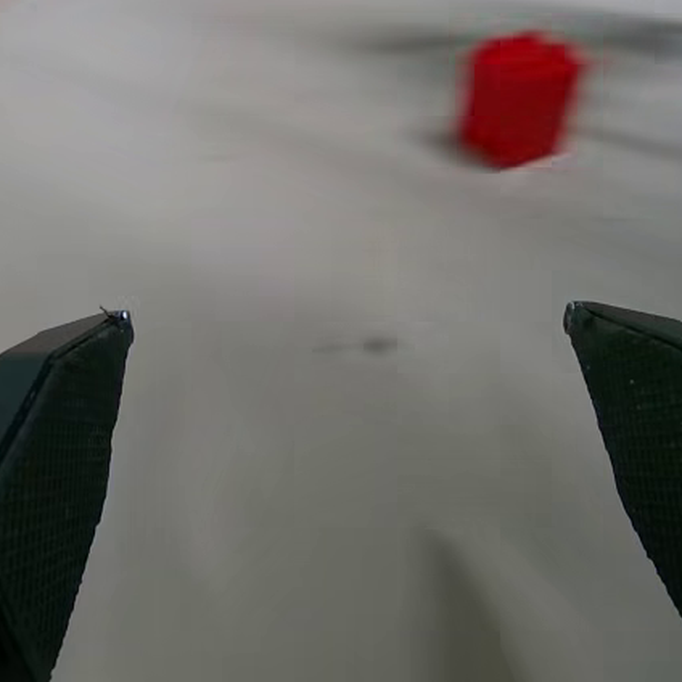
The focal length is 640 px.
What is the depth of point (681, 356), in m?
0.074
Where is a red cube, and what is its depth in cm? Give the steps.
Pixel: (518, 98)
Endpoints: (510, 168), (529, 31)
Apparent size = √((529 - 510)² + (168 - 31)²) = 138 px
Actual size ≈ 5.0 cm
Distance = focal length × actual size / apparent size = 640 × 5.0 / 138 = 23.2 cm
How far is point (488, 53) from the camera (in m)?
0.224
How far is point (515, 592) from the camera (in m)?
0.119
